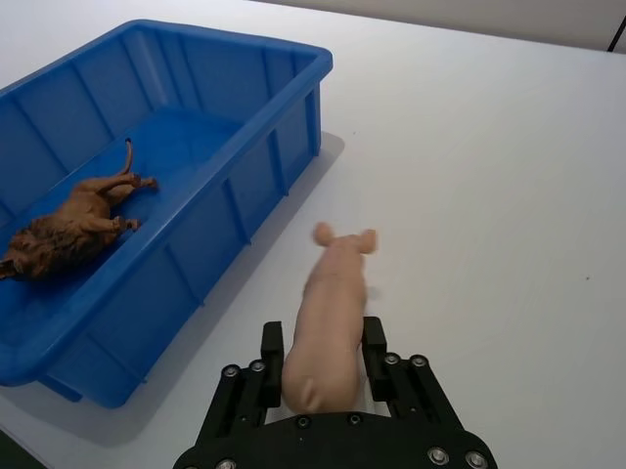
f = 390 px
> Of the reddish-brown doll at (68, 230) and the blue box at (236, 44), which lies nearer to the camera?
The reddish-brown doll.
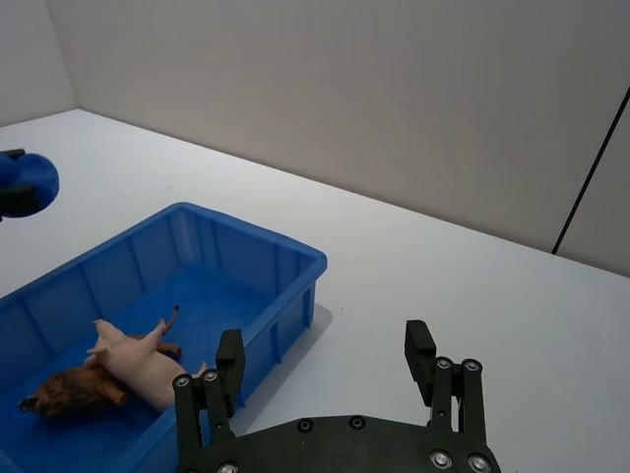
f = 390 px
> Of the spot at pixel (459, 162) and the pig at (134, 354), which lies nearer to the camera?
The pig at (134, 354).
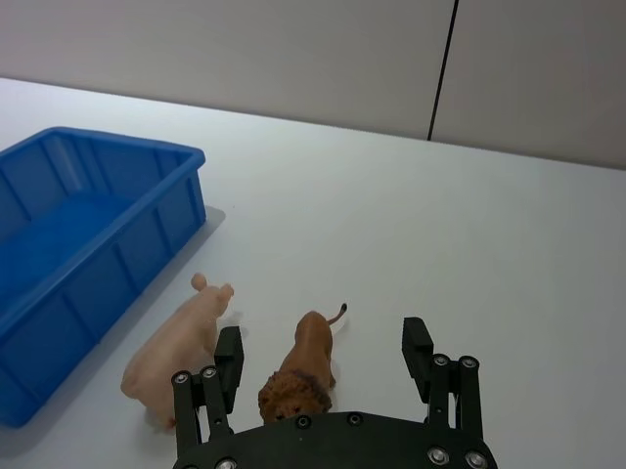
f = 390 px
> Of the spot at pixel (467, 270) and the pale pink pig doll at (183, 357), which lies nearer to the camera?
The pale pink pig doll at (183, 357).
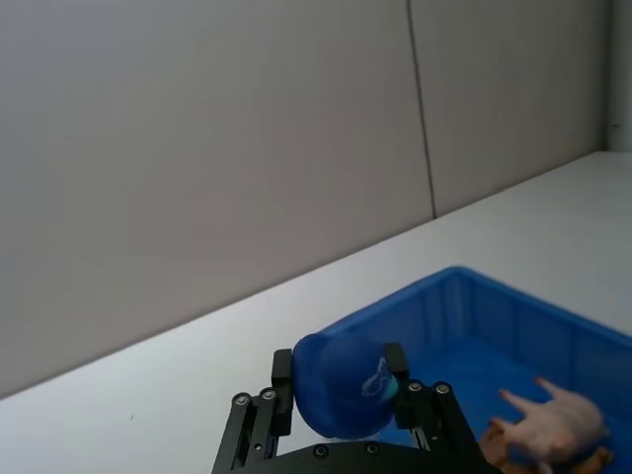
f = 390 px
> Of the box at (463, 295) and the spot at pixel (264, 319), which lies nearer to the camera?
The box at (463, 295).
